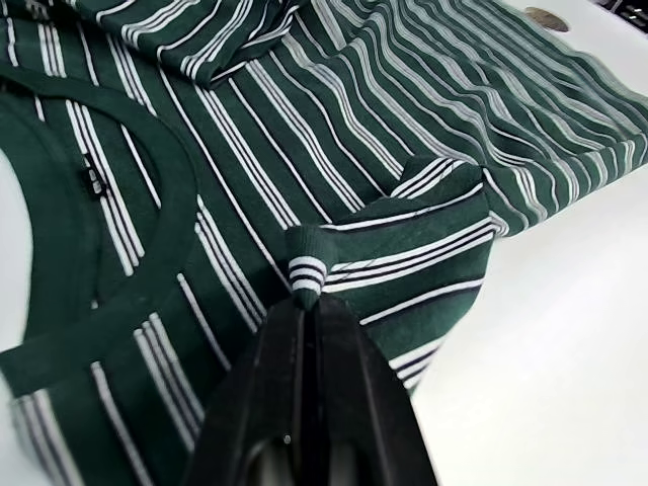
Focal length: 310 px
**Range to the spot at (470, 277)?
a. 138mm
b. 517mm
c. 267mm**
a

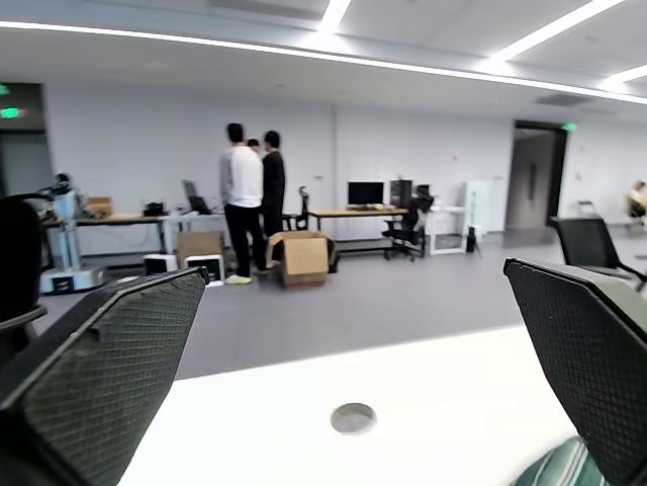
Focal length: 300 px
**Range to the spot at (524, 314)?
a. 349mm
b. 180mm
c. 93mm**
c

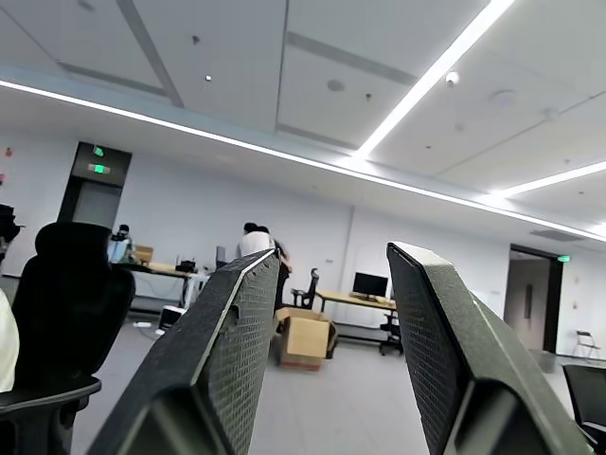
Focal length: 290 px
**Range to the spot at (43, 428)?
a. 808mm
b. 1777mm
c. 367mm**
a

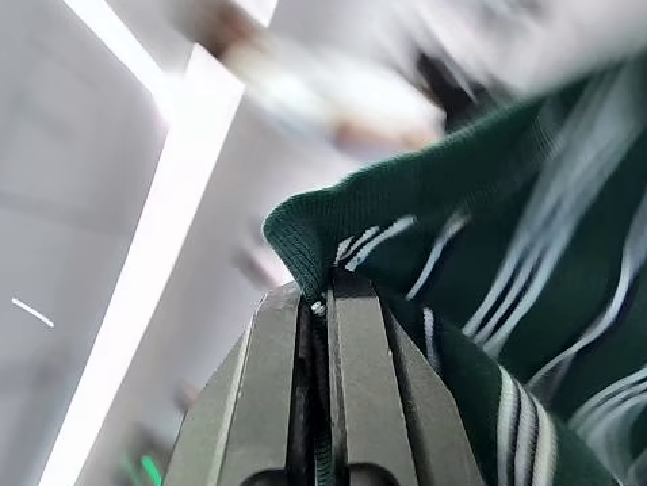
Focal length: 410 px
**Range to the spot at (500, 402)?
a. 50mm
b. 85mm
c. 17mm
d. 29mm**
b

